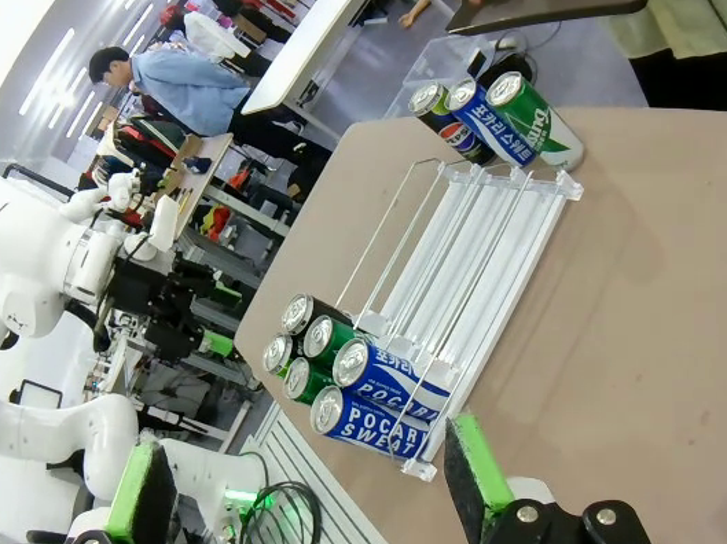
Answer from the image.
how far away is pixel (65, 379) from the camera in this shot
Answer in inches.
101.6
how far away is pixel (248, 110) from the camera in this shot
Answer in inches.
91.7
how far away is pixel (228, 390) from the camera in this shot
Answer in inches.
124.4
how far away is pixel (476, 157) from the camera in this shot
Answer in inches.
27.2
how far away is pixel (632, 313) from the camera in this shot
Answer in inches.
16.9
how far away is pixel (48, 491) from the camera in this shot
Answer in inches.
112.8
